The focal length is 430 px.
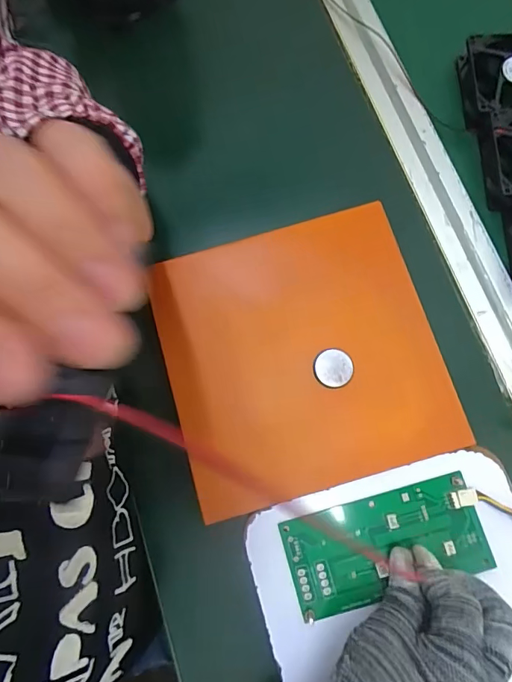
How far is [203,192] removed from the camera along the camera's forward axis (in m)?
0.715

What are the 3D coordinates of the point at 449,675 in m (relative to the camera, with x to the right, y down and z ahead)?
(0.097, 0.169, 0.214)

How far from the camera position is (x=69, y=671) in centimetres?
21.8

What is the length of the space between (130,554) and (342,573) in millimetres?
142

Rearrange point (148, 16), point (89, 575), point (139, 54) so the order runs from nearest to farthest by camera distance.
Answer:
point (89, 575)
point (148, 16)
point (139, 54)

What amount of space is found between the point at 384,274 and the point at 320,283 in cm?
5.2

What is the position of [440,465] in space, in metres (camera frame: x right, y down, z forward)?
(0.132, 0.090, 0.305)

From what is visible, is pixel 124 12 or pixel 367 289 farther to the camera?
pixel 124 12

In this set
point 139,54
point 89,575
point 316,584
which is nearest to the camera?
point 89,575

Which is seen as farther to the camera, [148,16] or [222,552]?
[222,552]

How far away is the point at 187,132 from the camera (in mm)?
596

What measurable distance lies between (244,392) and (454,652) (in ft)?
0.683

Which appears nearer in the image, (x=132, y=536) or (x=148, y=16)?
(x=132, y=536)

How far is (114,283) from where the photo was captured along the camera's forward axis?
117 millimetres

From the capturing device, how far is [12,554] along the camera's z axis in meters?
0.209

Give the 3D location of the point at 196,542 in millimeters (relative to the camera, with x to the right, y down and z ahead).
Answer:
(-74, 251, 532)

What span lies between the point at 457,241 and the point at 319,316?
0.439ft

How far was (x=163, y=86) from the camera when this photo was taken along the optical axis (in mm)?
507

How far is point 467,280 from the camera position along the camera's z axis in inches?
13.92

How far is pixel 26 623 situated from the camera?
202 mm

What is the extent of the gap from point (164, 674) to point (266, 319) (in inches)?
41.02

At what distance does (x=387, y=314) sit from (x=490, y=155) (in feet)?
0.507

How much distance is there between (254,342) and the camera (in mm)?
357
